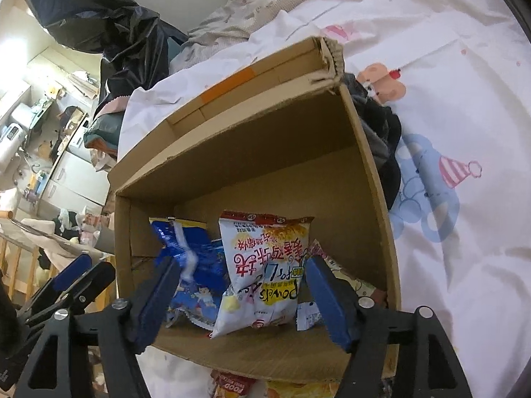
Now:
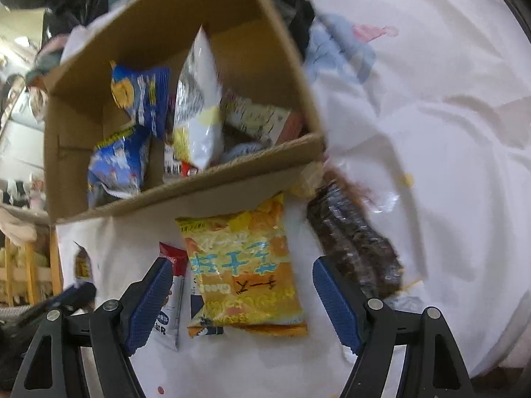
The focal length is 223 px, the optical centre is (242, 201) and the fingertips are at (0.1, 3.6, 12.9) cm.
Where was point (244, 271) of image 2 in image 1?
out of view
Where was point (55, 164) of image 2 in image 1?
[129, 275]
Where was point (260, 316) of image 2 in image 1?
out of view
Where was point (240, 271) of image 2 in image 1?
out of view
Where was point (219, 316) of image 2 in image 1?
out of view
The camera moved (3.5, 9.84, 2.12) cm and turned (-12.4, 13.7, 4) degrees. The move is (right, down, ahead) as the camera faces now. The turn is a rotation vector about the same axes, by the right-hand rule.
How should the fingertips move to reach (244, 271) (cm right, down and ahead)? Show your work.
In image 1: out of view, so can't triangulate
Depth by eye ≈ 13.5 cm
Right of the camera ≈ 0.1 cm
Down from the camera ≈ 4.4 cm
Offset = (right, down, depth) - fingertips = (0.1, 4.4, 13.5) - (0.1, 3.6, 12.9) = (0.0, 0.8, 0.6) cm
Between the fingers? yes
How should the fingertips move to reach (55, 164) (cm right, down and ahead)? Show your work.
In image 1: (129, 275)
Lens distortion: too large to triangulate
Depth by eye ≈ 19.8 cm
Right of the camera ≈ -22.9 cm
Down from the camera ≈ -4.6 cm
Offset = (right, down, depth) - fingertips = (-22.9, -4.6, 19.8) - (0.1, 3.6, 12.9) = (-23.0, -8.2, 6.9) cm
Between the fingers? no
